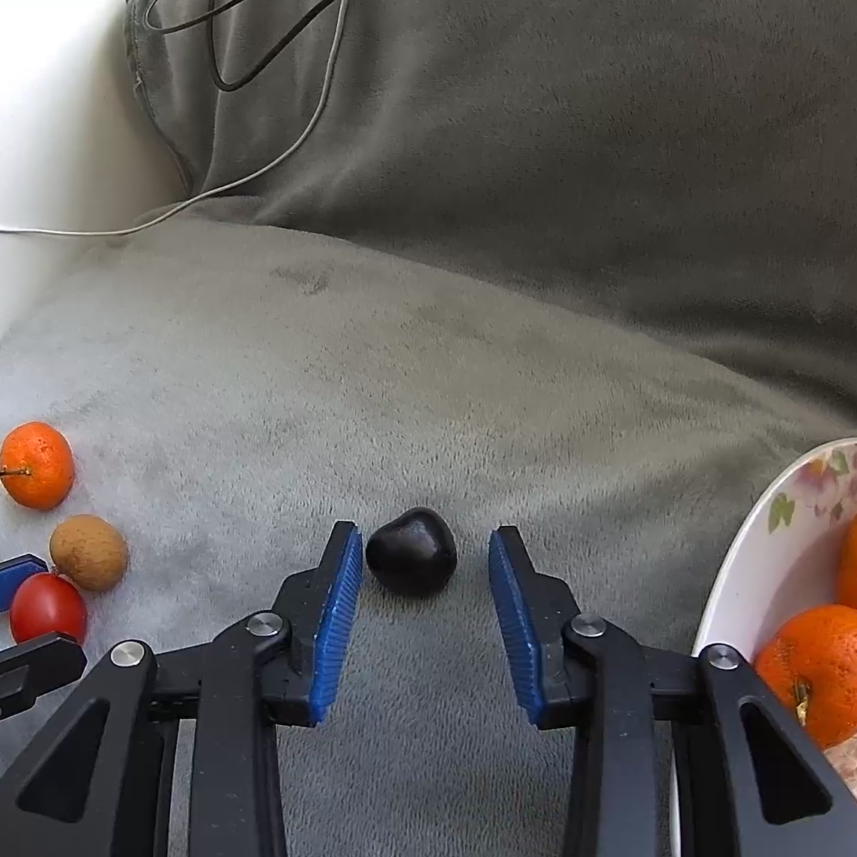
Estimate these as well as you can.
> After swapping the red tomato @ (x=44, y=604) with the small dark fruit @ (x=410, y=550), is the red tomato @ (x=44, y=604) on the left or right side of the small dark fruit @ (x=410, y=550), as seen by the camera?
right
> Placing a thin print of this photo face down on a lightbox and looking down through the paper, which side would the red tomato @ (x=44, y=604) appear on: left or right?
right
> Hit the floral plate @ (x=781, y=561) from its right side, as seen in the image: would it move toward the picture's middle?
yes
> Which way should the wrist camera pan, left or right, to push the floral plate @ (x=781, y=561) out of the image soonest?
left
